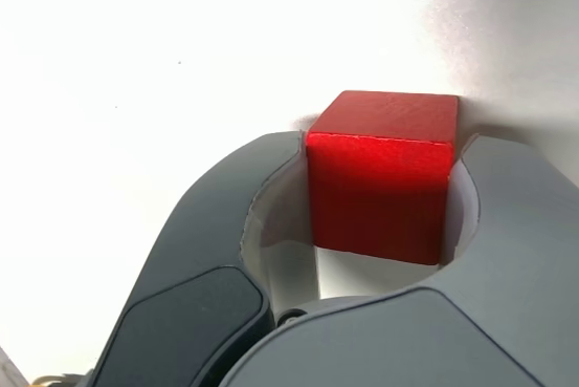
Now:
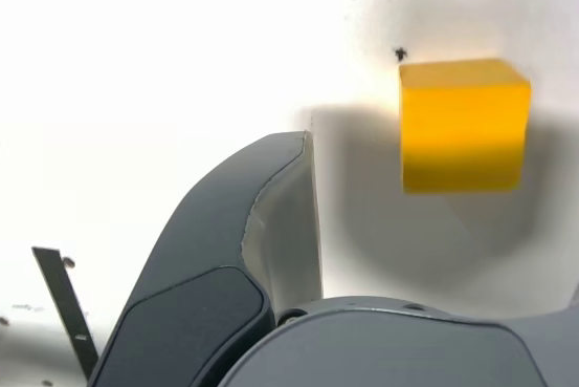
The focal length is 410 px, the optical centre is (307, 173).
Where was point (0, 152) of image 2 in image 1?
hidden
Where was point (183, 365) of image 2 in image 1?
on the gripper
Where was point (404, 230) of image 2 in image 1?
out of view
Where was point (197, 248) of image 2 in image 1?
on the gripper
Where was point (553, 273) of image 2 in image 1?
out of view
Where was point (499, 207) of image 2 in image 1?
out of view
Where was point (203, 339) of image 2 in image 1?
on the gripper
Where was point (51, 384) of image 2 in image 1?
out of view
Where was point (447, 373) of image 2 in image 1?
on the gripper
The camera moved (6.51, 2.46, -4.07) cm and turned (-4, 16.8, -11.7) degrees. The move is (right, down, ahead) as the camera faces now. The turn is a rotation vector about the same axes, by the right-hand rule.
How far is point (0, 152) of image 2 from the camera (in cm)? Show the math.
Match in image 1: hidden, so can't triangulate
Estimated depth ≈ 22.7 cm
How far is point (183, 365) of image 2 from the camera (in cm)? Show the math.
Match in image 1: it moves with the camera, so can't triangulate
Estimated depth ≈ 6.2 cm
